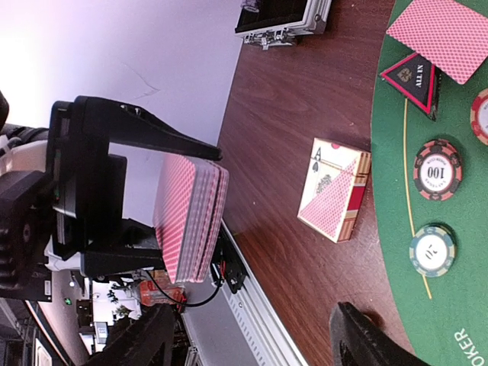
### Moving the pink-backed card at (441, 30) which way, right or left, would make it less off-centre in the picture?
Left

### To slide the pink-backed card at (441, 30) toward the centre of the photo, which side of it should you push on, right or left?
Right

